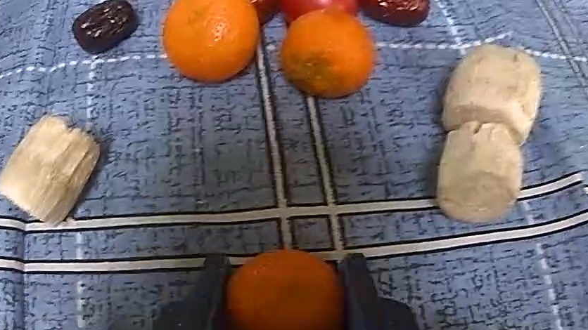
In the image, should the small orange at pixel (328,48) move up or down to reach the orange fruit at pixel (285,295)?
Down.
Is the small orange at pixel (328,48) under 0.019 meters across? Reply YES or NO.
NO.
